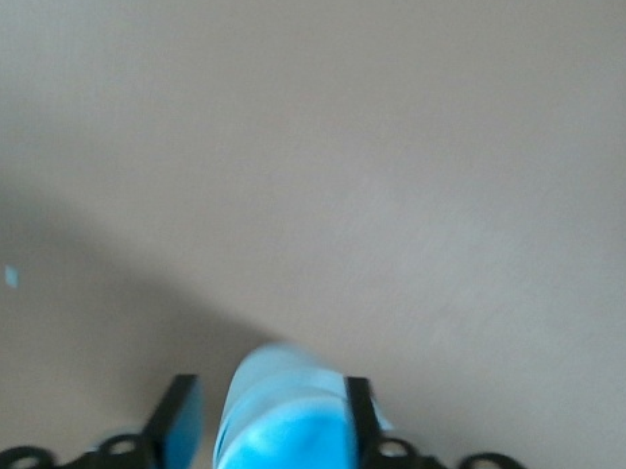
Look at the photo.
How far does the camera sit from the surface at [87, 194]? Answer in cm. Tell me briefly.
Measured from the camera, the surface at [87, 194] is 28.1 centimeters away.
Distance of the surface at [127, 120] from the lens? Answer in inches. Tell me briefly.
From the lens, the surface at [127, 120] is about 11.1 inches away.
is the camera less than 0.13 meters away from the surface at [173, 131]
No.
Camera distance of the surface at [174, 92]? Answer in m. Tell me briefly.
The z-distance from the camera to the surface at [174, 92] is 0.285 meters.
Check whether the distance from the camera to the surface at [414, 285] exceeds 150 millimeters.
Yes.
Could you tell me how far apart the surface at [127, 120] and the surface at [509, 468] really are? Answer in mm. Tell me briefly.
The estimated distance from the surface at [509, 468] to the surface at [127, 120] is 250 millimeters.
